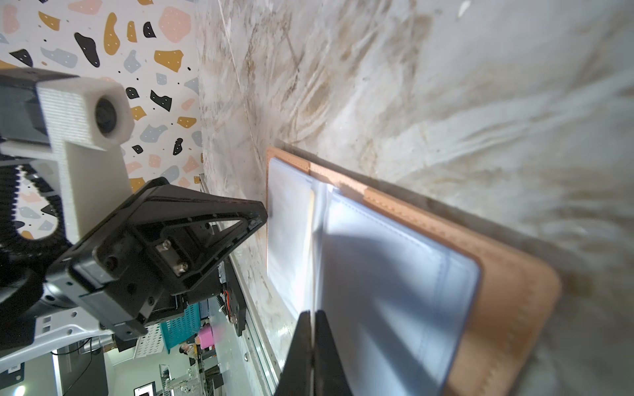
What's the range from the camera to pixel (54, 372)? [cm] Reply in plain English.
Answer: Estimated at 60.7 centimeters.
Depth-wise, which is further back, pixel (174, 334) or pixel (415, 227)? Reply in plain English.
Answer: The farther one is pixel (174, 334).
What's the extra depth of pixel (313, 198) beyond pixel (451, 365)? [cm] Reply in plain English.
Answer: It's 5.5 centimeters farther away.
